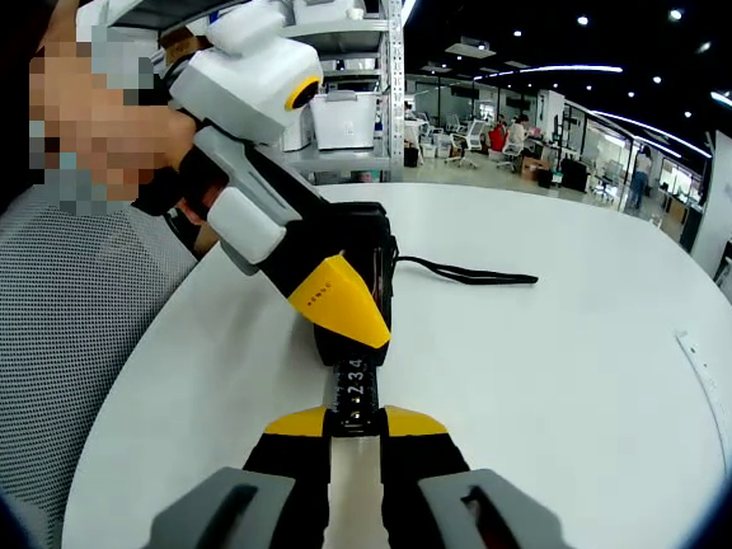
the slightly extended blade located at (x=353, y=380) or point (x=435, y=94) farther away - point (x=435, y=94)
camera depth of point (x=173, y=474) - 8.8cm
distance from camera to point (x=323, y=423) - 8.6cm
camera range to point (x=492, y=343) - 17.4cm
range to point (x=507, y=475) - 9.5cm
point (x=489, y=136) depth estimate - 407.8cm
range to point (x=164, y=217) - 24.1cm
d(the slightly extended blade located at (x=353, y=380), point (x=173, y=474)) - 12.3cm
